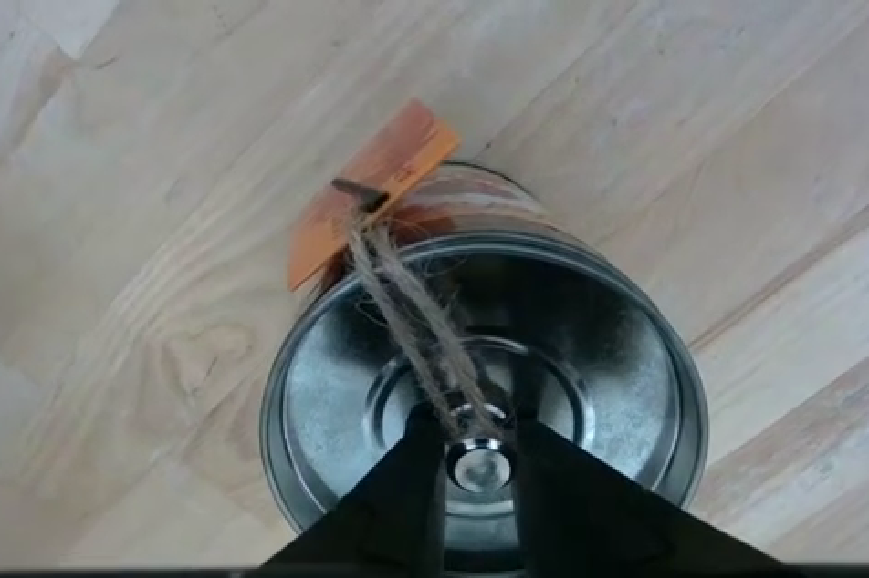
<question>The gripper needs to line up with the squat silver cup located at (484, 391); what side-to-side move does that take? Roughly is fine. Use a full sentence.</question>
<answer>In the left-right direction, the squat silver cup located at (484, 391) is displaced from the claw by 1mm right.</answer>
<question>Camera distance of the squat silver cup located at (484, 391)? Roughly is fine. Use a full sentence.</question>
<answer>The distance from the camera to the squat silver cup located at (484, 391) is 95mm.</answer>
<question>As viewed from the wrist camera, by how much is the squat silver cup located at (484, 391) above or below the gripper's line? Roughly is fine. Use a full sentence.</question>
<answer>From the hand camera's perspective, the squat silver cup located at (484, 391) is offset from the gripper centerline by 14mm up.</answer>
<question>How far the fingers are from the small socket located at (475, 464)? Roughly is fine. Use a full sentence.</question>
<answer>From the end effector fingertips to the small socket located at (475, 464) it is 16mm.</answer>
